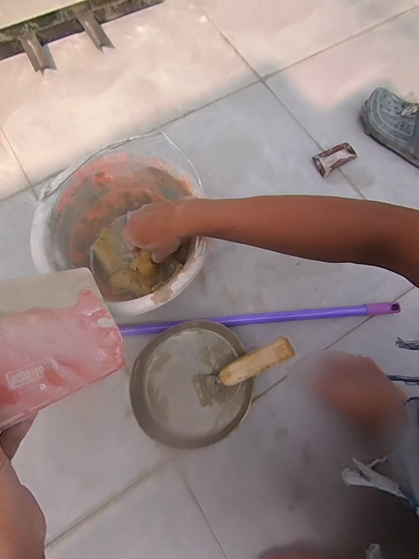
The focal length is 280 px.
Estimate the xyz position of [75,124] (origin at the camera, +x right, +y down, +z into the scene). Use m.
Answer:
(-0.306, -0.354, 0.646)

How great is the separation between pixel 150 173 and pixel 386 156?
54.0 cm

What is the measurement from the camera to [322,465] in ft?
1.532

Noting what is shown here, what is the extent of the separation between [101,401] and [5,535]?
0.329 m

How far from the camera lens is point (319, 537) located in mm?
428

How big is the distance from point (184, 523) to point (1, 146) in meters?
0.815

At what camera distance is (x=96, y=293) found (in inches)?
13.37

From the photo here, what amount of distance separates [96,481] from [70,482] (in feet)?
0.126

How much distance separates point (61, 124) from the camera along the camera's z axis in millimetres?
649

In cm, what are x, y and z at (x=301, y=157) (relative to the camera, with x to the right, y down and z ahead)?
(20.7, -27.5, 63.9)

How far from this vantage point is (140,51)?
27.91 inches

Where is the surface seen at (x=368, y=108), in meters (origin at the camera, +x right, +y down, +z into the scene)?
(0.356, -0.382, 0.631)

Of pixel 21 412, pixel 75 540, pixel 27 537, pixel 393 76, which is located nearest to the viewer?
pixel 27 537

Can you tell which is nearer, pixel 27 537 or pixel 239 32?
pixel 27 537

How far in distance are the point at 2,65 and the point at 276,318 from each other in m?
0.870

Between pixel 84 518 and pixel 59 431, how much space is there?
13.0 cm

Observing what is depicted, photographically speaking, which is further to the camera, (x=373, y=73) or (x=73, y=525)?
(x=373, y=73)

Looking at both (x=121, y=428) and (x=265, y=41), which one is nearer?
(x=121, y=428)

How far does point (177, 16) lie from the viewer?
2.449 feet

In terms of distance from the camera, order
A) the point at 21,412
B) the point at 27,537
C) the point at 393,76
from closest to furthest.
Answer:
the point at 27,537, the point at 21,412, the point at 393,76

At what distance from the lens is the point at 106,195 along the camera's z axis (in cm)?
49.0

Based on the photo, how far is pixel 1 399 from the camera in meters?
0.218

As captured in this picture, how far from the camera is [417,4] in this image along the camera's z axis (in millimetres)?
771
